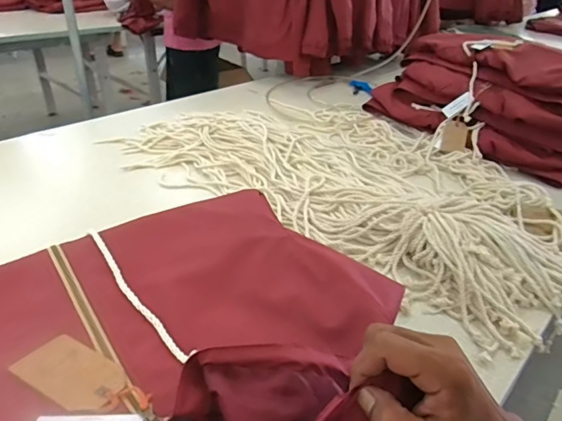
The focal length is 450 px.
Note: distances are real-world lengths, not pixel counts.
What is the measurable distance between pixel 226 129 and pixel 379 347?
90.0 centimetres

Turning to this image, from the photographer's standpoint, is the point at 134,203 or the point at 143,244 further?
the point at 134,203

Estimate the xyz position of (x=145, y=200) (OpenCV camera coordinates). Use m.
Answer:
(-0.274, -0.021, 0.942)

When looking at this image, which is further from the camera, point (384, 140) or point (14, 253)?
point (384, 140)

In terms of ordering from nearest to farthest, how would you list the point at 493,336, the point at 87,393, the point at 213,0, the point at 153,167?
the point at 87,393, the point at 493,336, the point at 153,167, the point at 213,0

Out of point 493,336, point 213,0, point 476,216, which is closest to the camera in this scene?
point 493,336

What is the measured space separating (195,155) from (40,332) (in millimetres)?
660

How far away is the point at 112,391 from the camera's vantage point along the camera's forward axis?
418 millimetres

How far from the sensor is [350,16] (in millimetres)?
1525

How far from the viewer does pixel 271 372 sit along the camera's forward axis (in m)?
0.39

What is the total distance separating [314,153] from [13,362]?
0.75 meters

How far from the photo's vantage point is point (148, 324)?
0.49 meters

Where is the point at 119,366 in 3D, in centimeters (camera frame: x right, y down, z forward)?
(-15.5, 15.0, 44.7)

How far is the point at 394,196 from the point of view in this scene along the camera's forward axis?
89.4 cm

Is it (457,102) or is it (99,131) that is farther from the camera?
(99,131)

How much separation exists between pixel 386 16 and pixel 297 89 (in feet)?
1.54

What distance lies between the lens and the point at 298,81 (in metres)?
1.65

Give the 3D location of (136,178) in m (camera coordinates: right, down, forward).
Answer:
(-0.315, -0.069, 1.013)

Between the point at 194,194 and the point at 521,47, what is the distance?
95.5 centimetres

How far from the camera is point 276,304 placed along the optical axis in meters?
0.50

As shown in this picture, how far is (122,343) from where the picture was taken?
46.9 cm

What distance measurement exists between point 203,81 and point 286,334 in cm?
225.3

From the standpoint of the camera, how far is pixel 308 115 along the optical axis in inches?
54.35
